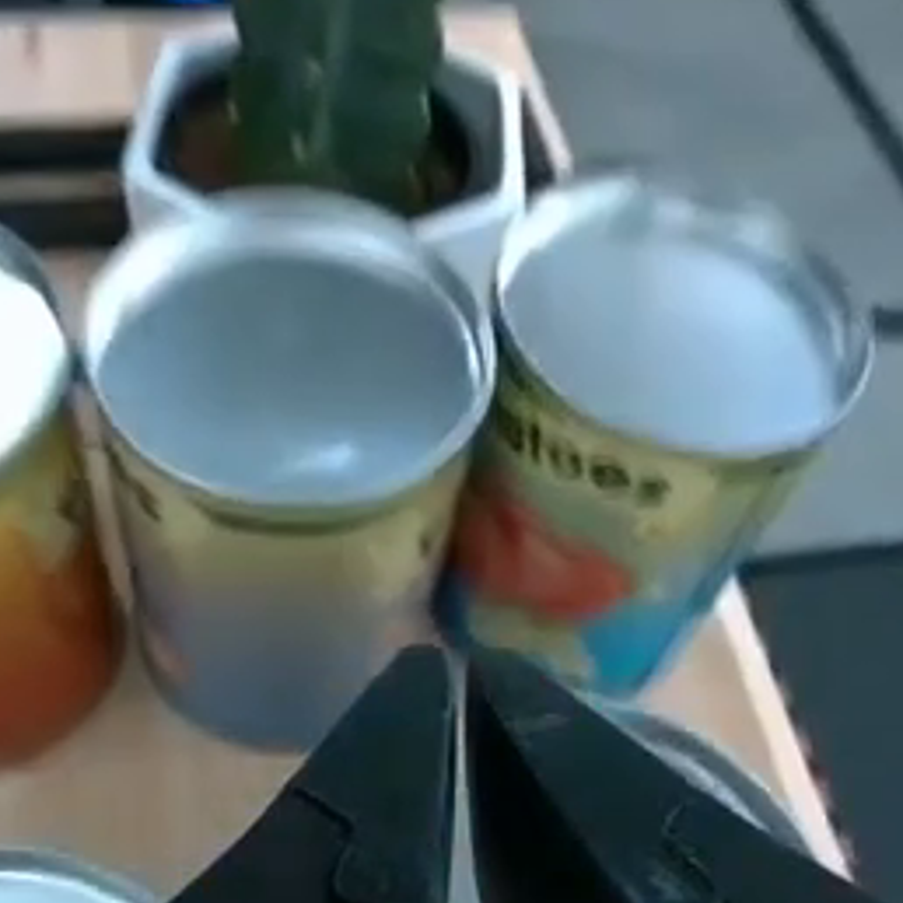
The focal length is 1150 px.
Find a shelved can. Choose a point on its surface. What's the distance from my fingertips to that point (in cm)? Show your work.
Where the fingertips would meet: pixel (483, 716), depth: about 10.9 cm
Shelved can: pixel (288, 341), depth: about 18.9 cm
Ahead = object depth - fingertip depth = 18.9 - 10.9 = 8.0 cm
Right of the fingertips: about -2.4 cm
Down from the fingertips: about -4.8 cm
Distance = sqrt(ahead^2 + right^2 + down^2) = sqrt(8.0^2 + (-2.4)^2 + (-4.8)^2) = 9.6 cm
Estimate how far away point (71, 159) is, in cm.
54.3
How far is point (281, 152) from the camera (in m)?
0.369
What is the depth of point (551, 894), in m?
0.077
